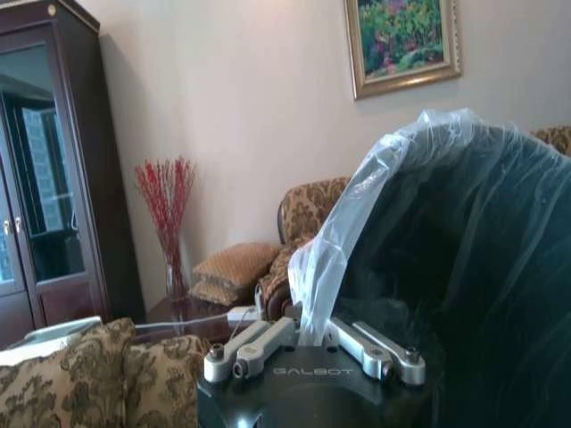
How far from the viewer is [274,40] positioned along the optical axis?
6.946 ft

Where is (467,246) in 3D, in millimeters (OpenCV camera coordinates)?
(150, 19, 244)

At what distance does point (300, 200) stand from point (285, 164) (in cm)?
36.6

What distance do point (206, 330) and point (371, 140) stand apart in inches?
59.31

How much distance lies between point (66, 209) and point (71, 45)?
0.763 m

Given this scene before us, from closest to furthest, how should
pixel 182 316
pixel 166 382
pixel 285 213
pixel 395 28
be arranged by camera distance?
pixel 166 382, pixel 182 316, pixel 285 213, pixel 395 28

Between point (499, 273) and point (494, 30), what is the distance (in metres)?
2.555

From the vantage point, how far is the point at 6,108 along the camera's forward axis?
1.715 m

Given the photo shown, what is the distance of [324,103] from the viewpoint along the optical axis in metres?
2.147

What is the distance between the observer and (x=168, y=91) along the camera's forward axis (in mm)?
2128

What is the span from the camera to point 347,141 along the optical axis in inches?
85.13

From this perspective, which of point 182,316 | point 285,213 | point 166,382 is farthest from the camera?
point 285,213

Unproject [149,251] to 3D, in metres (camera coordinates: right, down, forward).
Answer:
(-1.071, 0.199, 2.188)

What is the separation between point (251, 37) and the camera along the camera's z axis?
2.114m

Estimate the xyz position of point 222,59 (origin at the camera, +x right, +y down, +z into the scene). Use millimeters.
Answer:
(-498, -872, 2120)

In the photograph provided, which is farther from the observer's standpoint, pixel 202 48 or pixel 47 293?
pixel 202 48

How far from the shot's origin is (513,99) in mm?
2157

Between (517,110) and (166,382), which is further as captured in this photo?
(517,110)

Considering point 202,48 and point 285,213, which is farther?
point 202,48

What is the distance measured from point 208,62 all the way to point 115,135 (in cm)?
79.5

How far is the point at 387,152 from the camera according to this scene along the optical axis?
0.615 ft

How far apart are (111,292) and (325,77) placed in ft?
6.020

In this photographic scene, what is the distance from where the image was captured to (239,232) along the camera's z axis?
85.94 inches
